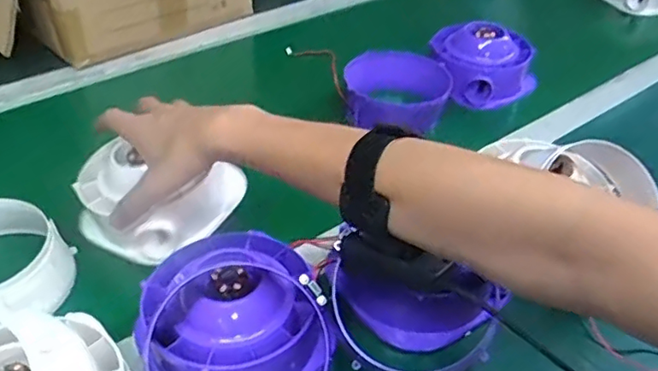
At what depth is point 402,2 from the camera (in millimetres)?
1111

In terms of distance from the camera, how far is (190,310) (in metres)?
0.411

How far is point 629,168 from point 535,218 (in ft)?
0.888

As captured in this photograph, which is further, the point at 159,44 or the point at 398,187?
the point at 159,44

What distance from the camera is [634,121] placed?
0.696 metres

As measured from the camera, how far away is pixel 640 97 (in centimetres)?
74.5

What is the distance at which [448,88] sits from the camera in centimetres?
72.1

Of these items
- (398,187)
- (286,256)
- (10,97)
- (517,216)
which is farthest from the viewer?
(10,97)

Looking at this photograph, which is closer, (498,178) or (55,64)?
(498,178)

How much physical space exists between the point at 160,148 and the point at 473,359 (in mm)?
290

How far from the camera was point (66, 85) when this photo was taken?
0.743 m

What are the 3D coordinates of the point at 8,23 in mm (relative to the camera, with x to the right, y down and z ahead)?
(-379, -190, 697)

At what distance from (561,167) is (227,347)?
333 mm

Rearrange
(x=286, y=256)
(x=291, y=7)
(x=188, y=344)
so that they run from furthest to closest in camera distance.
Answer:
1. (x=291, y=7)
2. (x=286, y=256)
3. (x=188, y=344)

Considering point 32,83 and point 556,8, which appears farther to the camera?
point 556,8

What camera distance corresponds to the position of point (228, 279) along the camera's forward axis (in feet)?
1.376

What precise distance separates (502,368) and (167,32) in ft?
2.059

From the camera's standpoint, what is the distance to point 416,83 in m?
0.746

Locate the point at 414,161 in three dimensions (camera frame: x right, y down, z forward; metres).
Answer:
(0.049, -0.014, 0.339)

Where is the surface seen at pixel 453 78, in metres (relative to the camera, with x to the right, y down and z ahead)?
(0.150, -0.129, 0.718)

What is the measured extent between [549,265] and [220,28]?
688mm

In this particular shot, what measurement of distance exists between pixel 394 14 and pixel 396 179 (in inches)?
33.81

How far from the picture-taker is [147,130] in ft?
1.545
